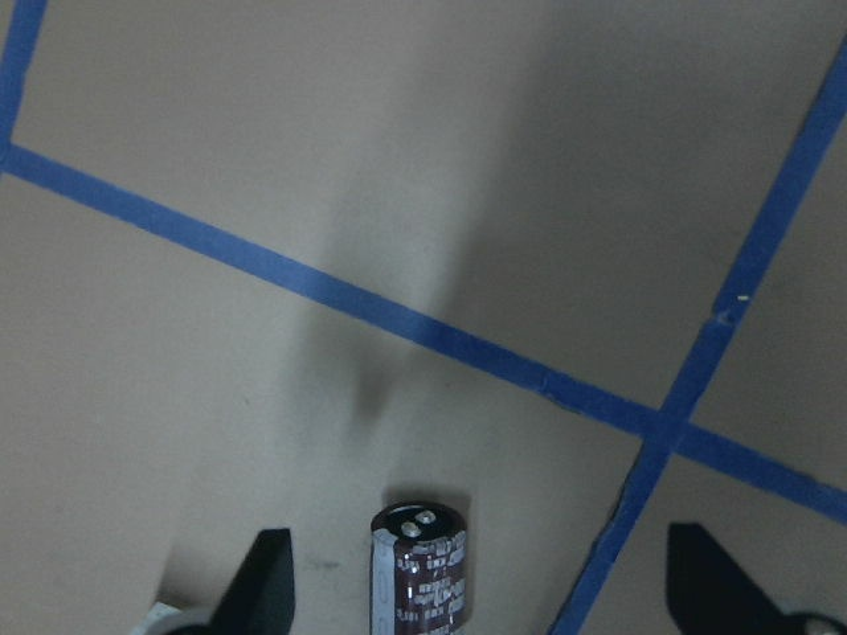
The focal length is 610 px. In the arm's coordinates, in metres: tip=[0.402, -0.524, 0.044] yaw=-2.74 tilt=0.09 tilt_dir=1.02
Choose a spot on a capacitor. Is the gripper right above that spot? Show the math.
Capacitor: at (420, 572)
Going straight down, the gripper lands at: (474, 472)
Gap right in the image ~ -0.016 m
Gap up in the image ~ -0.019 m
Image right, in the arm's axes = (cos(yaw), sin(yaw)) = (cos(-2.74), sin(-2.74)) = (-0.920, -0.391)
Image up, in the arm's axes = (-sin(yaw), cos(yaw)) = (0.391, -0.920)
Move = gap right * image right + gap up * image up = -0.016 * (-0.920, -0.391) + (-0.019) * (0.391, -0.920) = (0.007, 0.024) m
New position = tip + move = (0.402, -0.524) + (0.007, 0.024) = (0.409, -0.500) m
Distance to move = sqrt(0.007**2 + 0.024**2) = 0.025 m
Lined up (within 0.02 m)? 0.025 >= 0.02, so no
